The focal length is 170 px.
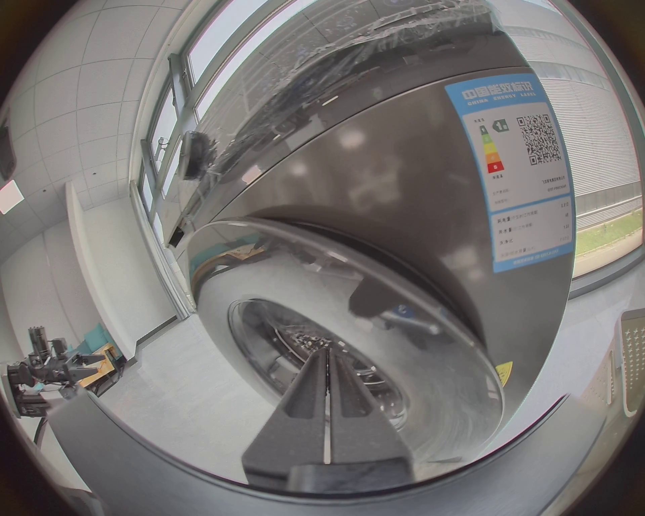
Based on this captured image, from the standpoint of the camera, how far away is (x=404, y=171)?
0.277 feet

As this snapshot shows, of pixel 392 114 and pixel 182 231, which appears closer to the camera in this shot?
pixel 392 114

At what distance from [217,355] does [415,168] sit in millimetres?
1653

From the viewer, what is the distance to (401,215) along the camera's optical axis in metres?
0.095

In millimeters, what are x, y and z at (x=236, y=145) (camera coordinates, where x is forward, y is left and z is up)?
(119, 71, 92)

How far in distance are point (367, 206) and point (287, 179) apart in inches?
2.39

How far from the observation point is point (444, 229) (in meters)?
0.086

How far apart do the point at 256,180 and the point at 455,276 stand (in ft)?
0.527

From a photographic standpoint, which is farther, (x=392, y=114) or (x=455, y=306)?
(x=455, y=306)

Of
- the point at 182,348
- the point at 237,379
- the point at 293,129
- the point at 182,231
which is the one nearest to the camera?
the point at 293,129

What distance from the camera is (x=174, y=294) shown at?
2493 millimetres

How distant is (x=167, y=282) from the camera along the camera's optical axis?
95.59 inches

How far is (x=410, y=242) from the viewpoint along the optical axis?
0.100 metres

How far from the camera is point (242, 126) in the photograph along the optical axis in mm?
110

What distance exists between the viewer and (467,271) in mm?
88

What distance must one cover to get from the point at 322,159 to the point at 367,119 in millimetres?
36

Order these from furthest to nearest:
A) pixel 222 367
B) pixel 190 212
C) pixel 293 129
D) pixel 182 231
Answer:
pixel 222 367 > pixel 182 231 > pixel 190 212 > pixel 293 129

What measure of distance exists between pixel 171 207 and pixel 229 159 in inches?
8.57

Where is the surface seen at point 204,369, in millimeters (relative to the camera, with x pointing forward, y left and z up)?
(1039, 914, -862)

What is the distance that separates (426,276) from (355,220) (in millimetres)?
59

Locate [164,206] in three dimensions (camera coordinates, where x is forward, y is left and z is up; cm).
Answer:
(27.4, 32.6, 10.6)

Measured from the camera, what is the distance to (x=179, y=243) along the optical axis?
0.899 feet

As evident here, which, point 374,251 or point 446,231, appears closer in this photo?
point 446,231
